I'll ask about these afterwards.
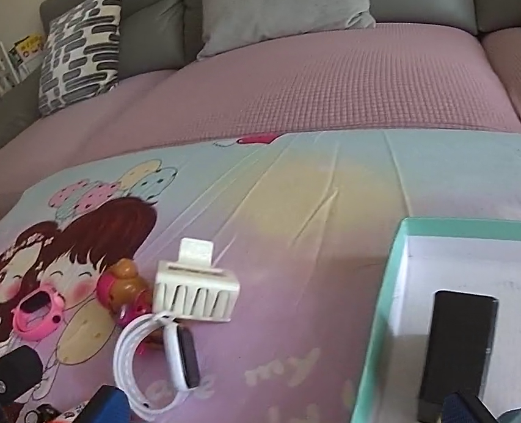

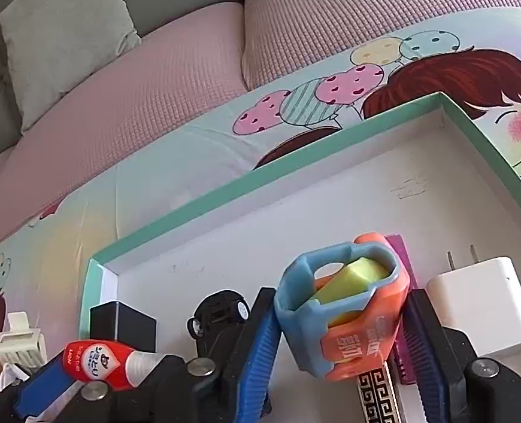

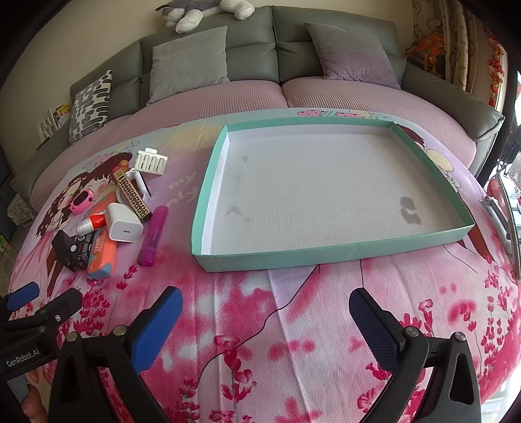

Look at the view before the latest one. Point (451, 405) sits 61 millimetres from the camera.
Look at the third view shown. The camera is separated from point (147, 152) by 248 millimetres.
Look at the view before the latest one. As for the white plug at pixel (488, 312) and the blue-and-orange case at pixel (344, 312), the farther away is the white plug.
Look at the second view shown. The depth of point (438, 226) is 187 millimetres.
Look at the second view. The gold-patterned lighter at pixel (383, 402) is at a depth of 135 millimetres.
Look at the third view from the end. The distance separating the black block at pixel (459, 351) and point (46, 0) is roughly 1869 millimetres.
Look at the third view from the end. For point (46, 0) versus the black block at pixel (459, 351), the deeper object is point (46, 0).
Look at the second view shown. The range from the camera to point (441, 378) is 67 millimetres.
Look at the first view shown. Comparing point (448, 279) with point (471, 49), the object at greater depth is point (471, 49).
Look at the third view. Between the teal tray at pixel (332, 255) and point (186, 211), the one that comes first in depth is the teal tray at pixel (332, 255).
